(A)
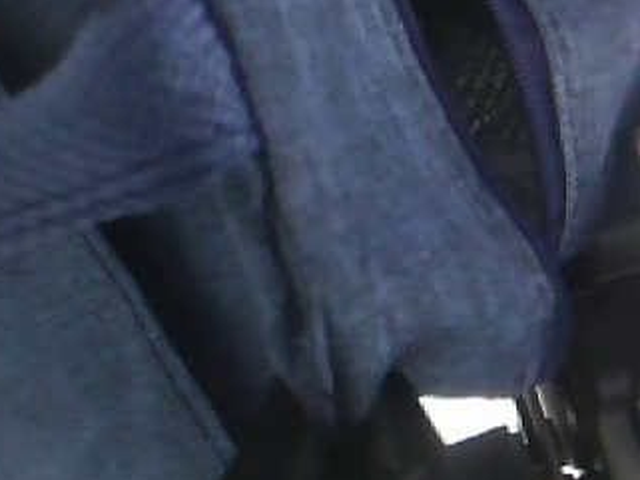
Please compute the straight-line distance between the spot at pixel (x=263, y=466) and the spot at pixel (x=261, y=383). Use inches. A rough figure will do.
1
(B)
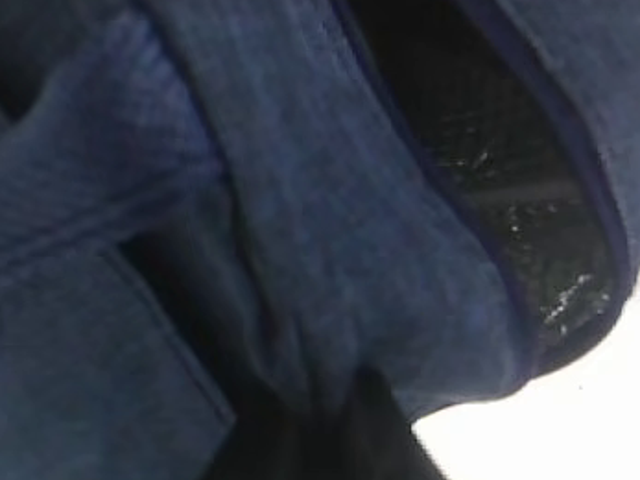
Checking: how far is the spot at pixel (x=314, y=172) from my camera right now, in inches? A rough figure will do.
4
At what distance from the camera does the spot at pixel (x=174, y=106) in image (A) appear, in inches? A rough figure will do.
4
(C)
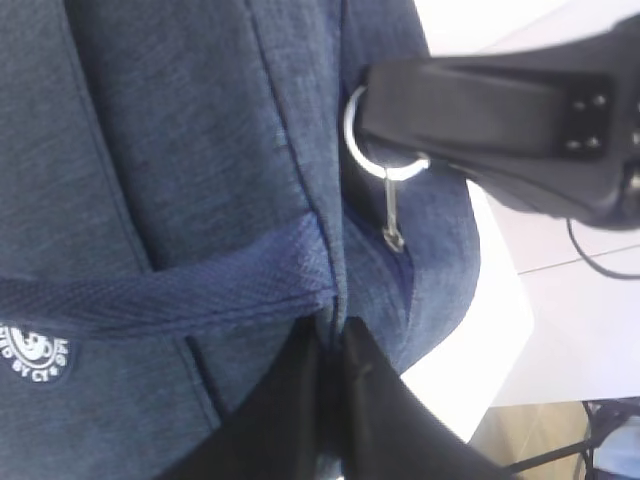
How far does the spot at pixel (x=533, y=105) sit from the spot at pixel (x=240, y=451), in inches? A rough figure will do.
4
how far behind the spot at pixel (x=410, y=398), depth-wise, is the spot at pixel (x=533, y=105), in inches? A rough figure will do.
2
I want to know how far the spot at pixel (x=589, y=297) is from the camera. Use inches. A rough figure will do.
46
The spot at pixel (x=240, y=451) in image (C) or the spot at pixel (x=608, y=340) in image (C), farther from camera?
spot at pixel (x=608, y=340) in image (C)
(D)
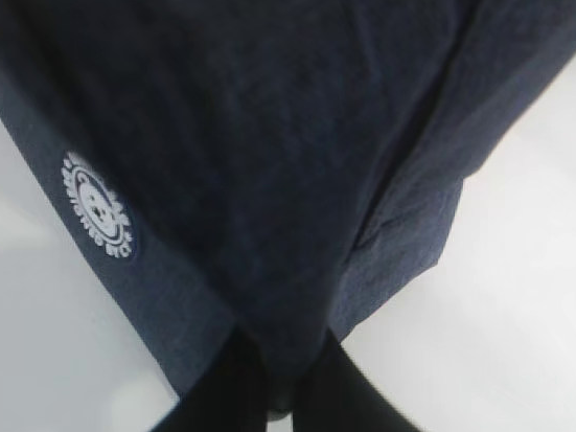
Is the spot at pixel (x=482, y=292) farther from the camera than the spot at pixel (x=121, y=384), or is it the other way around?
spot at pixel (x=482, y=292)
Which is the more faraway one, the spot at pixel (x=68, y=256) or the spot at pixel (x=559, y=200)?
spot at pixel (x=559, y=200)
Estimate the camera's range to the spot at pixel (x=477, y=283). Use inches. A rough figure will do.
10
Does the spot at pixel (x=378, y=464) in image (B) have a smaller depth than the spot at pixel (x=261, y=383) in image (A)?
Yes.
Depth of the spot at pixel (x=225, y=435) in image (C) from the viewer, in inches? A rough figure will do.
3
